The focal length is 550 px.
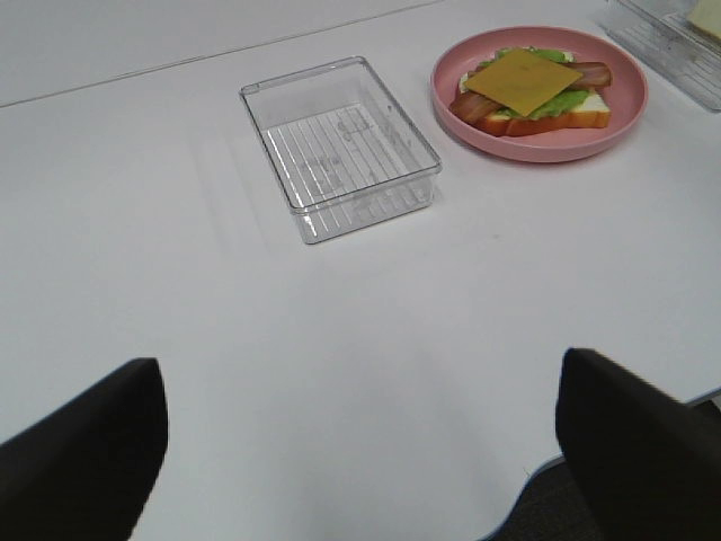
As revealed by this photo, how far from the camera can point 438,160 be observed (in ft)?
1.532

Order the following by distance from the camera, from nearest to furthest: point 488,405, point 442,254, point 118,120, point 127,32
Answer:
point 488,405 < point 442,254 < point 118,120 < point 127,32

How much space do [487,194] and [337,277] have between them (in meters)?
0.162

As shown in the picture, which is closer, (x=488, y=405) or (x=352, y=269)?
(x=488, y=405)

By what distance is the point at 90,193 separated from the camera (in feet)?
1.756

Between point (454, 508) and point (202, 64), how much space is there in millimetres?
564

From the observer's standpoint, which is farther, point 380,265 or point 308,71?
point 308,71

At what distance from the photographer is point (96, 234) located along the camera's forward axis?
0.499m

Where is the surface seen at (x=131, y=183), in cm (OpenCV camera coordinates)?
(-22.0, -6.1, 54.2)

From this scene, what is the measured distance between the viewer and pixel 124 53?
0.701 m

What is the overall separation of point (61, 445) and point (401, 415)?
311 millimetres

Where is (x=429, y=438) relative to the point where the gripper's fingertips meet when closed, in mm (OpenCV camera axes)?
(46, 93, 241)

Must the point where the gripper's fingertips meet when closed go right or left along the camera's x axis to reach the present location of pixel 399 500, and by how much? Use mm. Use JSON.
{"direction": "right", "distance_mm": 25}

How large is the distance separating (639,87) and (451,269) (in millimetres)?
285

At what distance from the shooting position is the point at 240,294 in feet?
1.466

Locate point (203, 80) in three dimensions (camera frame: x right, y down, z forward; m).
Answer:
(-0.181, -0.193, 0.653)

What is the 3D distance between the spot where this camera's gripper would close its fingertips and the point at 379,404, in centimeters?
27.0

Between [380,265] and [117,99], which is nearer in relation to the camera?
[380,265]

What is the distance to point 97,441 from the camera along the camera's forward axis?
9.2 cm

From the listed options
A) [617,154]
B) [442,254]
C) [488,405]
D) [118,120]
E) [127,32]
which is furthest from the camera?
[127,32]

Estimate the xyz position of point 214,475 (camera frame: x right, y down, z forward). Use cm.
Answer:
(-9.1, 14.5, 35.5)

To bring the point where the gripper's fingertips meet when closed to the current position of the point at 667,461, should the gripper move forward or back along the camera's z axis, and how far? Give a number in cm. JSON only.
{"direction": "back", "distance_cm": 3.7}

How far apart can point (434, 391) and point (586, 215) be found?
21.5cm

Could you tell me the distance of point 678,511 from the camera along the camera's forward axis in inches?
3.17

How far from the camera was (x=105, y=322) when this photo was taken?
437 mm

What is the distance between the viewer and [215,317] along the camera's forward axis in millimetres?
434

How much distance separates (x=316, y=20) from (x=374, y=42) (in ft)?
0.315
